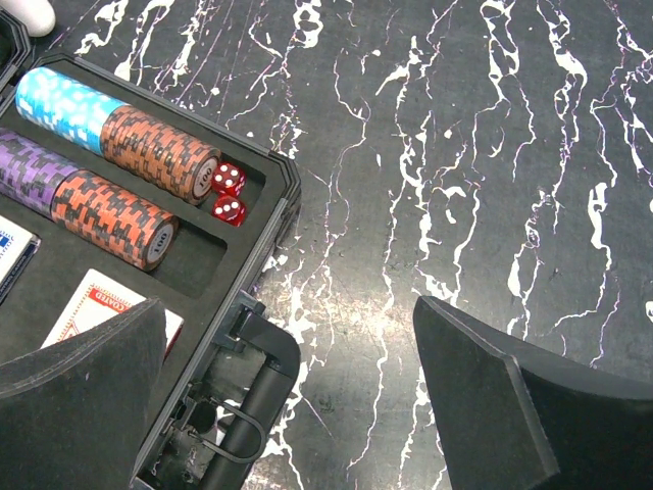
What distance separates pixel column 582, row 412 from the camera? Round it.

~0.07 meters

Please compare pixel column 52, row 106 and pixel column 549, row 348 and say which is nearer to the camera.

pixel column 52, row 106

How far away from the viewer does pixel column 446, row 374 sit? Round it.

~0.12 meters

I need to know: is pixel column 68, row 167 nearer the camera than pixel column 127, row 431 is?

no

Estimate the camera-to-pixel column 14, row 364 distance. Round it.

~0.09 meters

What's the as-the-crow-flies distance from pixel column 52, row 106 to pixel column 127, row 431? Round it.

~0.25 meters

